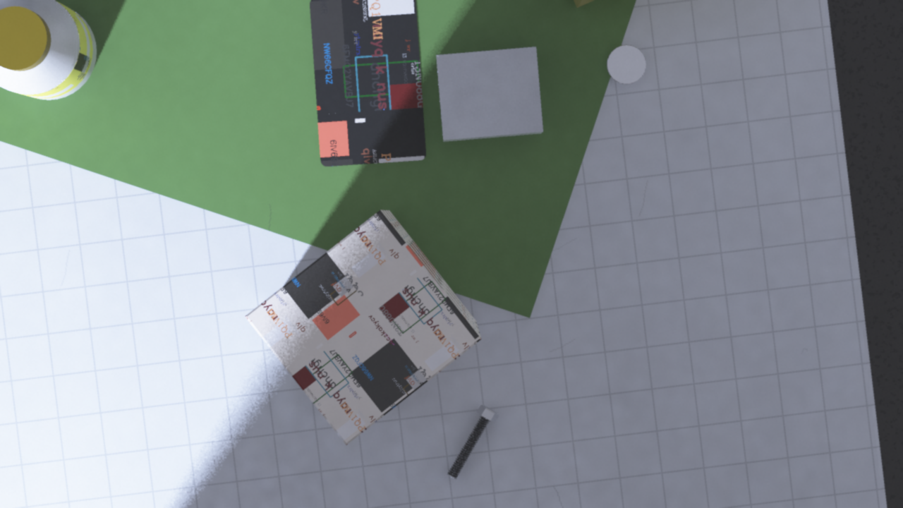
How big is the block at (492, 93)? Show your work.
Real size ≈ 5.0 cm
Edges: (439, 98), (539, 90)
Size in pixels = sqrt((539 - 439)^2 + (98 - 90)^2) = 100 px
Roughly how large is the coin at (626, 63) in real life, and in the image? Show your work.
Real size ≈ 1.9 cm
Edges: (612, 78), (639, 51)
Size in pixels = sqrt((639 - 612)^2 + (78 - 51)^2) = 38 px
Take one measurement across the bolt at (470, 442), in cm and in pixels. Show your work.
Real size ≈ 4.0 cm
Edges: (451, 477), (490, 409)
Size in pixels = sqrt((490 - 451)^2 + (477 - 409)^2) = 78 px
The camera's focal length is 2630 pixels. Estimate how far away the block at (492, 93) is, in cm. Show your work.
Depth = focal length * real size / size in pixels = 2630 * 5.0 / 100 = 131.5 cm
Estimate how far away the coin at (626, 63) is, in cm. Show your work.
Depth = focal length * real size / size in pixels = 2630 * 1.9 / 38 = 131.5 cm
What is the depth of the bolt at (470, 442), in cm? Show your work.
Depth = focal length * real size / size in pixels = 2630 * 4.0 / 78 = 134.9 cm
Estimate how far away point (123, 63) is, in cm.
133.8
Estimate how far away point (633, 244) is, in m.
1.341
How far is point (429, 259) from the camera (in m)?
1.340
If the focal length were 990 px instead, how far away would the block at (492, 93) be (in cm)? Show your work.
Depth = focal length * real size / size in pixels = 990 * 5.0 / 100 = 49.5 cm
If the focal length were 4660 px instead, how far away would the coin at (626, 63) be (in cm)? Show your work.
Depth = focal length * real size / size in pixels = 4660 * 1.9 / 38 = 233.0 cm
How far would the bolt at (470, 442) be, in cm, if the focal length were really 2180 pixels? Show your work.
Depth = focal length * real size / size in pixels = 2180 * 4.0 / 78 = 111.8 cm
